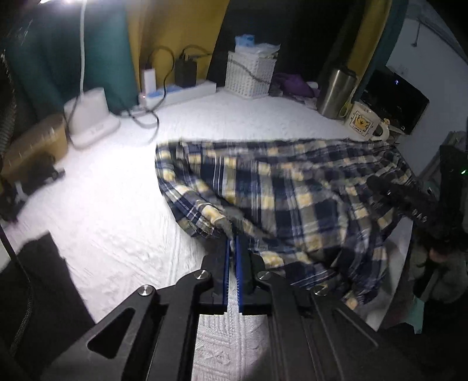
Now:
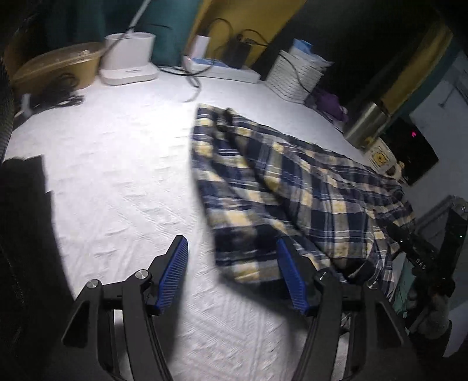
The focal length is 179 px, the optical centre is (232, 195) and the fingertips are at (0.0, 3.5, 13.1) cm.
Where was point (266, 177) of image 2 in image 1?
[223, 194]
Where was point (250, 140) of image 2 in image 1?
[202, 166]
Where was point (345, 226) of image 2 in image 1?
[313, 218]
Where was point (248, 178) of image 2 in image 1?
[210, 198]
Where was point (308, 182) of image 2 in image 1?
[268, 185]
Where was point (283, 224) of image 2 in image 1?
[251, 231]
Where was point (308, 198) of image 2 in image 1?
[269, 202]
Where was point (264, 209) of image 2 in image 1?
[229, 223]
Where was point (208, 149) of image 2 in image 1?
[172, 183]
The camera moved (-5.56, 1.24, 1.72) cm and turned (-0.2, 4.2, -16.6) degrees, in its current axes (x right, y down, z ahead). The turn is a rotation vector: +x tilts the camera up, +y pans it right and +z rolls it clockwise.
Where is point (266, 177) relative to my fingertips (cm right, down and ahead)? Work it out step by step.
Match in image 1: (223, 194)
Lens distortion: small
Corrected for the turn = (223, 194) rotated by (0.2, -4.2, 16.6) degrees = (211, 189)
Parallax in x = 211 - 266 = -55 px
Pixels from centre = 211 - 232 = -21 px
Depth = (focal length · move right - pixels from centre · move ahead) / parallax = (179 · (-5.56) - (-21) · 1.72) / (-55) = (-995.24 - (-36.12)) / (-55) = -959.12 / (-55) = 17.4 cm
Right of the camera = (x - centre x) · depth / focal length = (266 - 232) · 17.4 / 179 = 3.3 cm
Down from the camera = (y - centre y) · depth / focal length = (177 - 195) · 17.4 / 179 = -1.7 cm
Offset = (right, down, depth) - fingertips = (3.3, -1.7, 17.4) - (0.0, 3.5, 13.1) = (3.3, -5.2, 4.3) cm
Between the fingers? no
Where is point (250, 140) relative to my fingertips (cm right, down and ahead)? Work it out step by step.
Match in image 1: (202, 166)
Lens distortion: small
Corrected for the turn = (202, 166) rotated by (0.2, -4.2, 16.6) degrees = (198, 156)
Parallax in x = 198 - 250 = -52 px
Pixels from centre = 198 - 232 = -34 px
Depth = (focal length · move right - pixels from centre · move ahead) / parallax = (179 · (-5.56) - (-34) · 1.72) / (-52) = (-995.24 - (-58.48)) / (-52) = -936.76 / (-52) = 18.0 cm
Right of the camera = (x - centre x) · depth / focal length = (250 - 232) · 18.0 / 179 = 1.8 cm
Down from the camera = (y - centre y) · depth / focal length = (140 - 195) · 18.0 / 179 = -5.5 cm
Offset = (right, down, depth) - fingertips = (1.8, -5.5, 18.0) - (0.0, 3.5, 13.1) = (1.8, -9.0, 4.9) cm
Between the fingers? no
